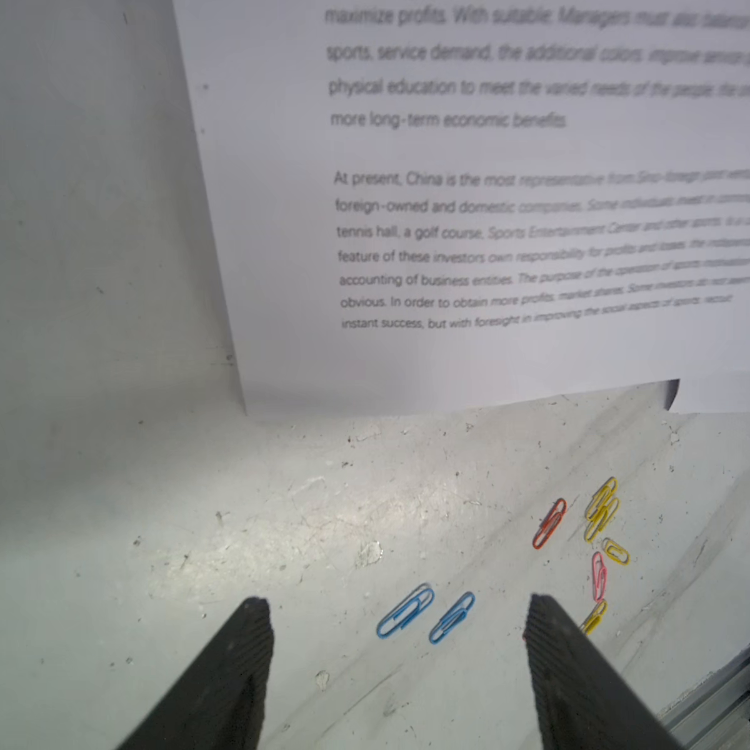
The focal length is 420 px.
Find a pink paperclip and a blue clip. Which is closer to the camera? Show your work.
Pink paperclip: at (597, 560), depth ≈ 23.9 cm
Blue clip: at (459, 610), depth ≈ 19.6 cm
Depths: 19.6 < 23.9
Closer to the camera: blue clip
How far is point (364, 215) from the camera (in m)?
0.118
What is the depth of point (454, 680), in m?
0.201
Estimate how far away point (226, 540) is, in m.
0.143
